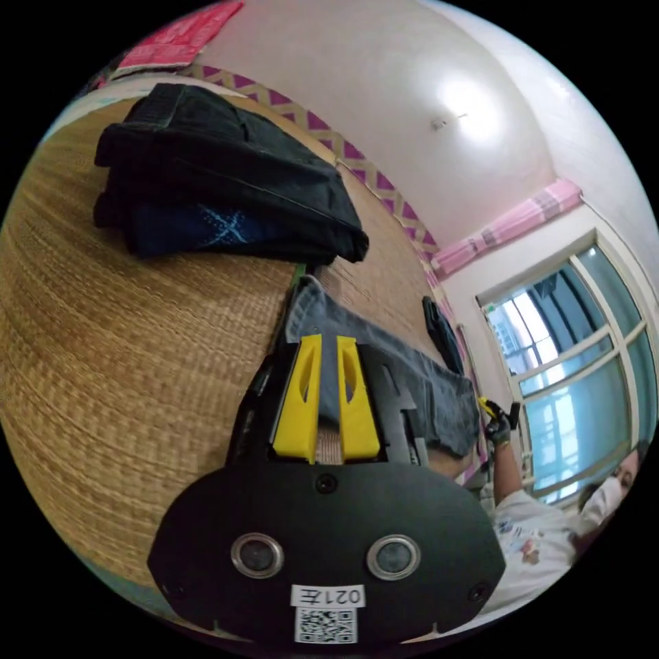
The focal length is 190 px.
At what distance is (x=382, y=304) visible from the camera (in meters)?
0.45

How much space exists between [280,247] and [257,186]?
0.295 feet

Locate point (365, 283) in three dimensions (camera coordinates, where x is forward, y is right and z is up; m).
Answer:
(0.426, 0.071, 0.119)

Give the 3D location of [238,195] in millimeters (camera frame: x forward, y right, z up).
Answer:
(131, -83, 122)

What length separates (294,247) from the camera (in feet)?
0.77

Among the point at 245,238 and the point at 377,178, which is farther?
the point at 377,178

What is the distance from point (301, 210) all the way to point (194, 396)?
20.5 cm

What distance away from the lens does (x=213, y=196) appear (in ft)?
0.39

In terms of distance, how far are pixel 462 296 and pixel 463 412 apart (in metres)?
1.36

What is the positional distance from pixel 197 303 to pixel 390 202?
6.079ft

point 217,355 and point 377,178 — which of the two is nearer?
point 217,355

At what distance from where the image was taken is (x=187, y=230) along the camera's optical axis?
124 millimetres

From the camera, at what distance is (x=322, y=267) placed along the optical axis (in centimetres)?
32.3

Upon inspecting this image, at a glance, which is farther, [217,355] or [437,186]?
[437,186]

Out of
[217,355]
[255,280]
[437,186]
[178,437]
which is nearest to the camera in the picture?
[178,437]

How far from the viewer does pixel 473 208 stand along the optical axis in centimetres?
130.0

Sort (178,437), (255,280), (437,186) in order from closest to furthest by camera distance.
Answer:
1. (178,437)
2. (255,280)
3. (437,186)

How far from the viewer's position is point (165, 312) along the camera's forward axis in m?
0.12

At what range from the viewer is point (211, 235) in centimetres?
14.5

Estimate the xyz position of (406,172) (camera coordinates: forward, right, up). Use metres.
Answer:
(1.205, 0.599, 1.356)

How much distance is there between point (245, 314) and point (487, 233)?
2.07 m

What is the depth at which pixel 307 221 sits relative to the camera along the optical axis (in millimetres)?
202

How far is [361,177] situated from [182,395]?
5.995ft
